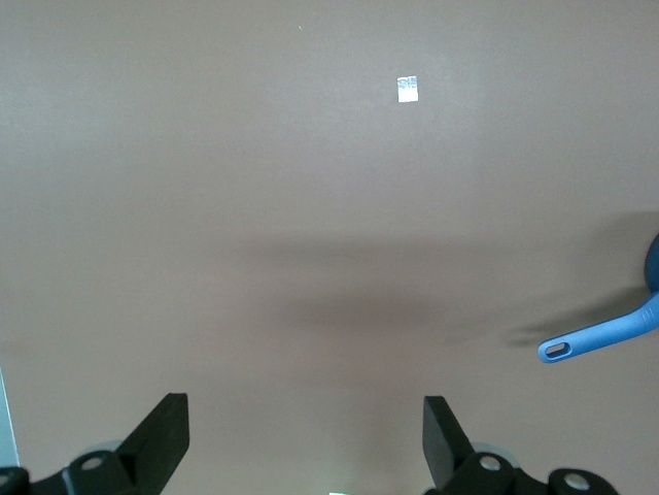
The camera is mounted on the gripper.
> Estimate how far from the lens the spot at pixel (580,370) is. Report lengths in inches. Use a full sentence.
From the lens, the spot at pixel (580,370) is about 22.5 in away.
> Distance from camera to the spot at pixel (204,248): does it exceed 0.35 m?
yes
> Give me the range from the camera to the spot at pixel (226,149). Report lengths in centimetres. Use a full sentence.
From where the picture was taken, the spot at pixel (226,149) is about 55.5 cm away.
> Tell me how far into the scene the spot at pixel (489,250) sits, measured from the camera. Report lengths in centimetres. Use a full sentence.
The spot at pixel (489,250) has a depth from the camera of 54.7 cm.
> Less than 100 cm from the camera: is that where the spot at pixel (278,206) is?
yes
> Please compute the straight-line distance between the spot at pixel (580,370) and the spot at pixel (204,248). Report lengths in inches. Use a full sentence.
The direct distance between the spot at pixel (580,370) and the spot at pixel (204,248) works out to 22.7 in.
